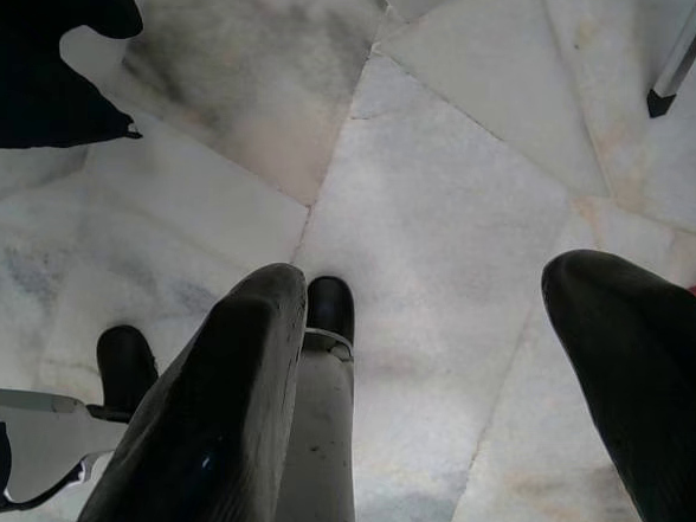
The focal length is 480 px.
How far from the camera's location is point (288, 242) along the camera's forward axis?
2.069 ft

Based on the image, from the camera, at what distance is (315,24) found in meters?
0.615

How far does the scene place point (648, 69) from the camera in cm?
60.4

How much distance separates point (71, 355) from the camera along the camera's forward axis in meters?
0.646

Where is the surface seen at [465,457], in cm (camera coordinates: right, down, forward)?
(15.9, 26.3, 64.4)

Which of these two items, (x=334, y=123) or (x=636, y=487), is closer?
(x=636, y=487)

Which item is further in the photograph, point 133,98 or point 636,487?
point 133,98

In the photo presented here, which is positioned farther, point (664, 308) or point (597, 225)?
point (597, 225)

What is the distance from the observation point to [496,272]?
24.64 inches

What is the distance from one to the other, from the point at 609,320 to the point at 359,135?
571 mm

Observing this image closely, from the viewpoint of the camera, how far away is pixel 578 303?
87 mm

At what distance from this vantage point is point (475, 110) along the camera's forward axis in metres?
0.615

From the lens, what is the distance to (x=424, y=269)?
62.8 cm

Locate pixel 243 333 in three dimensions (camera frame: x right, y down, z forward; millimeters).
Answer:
(-15, 10, 68)

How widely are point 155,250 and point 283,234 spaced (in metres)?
0.171

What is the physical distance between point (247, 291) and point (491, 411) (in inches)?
24.66

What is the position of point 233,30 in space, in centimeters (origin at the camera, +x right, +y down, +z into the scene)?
(-15.0, -30.5, 61.9)

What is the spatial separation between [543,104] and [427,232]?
226 mm

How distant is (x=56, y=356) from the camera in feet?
2.122

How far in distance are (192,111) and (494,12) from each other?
41.7 cm

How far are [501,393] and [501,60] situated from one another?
438 mm
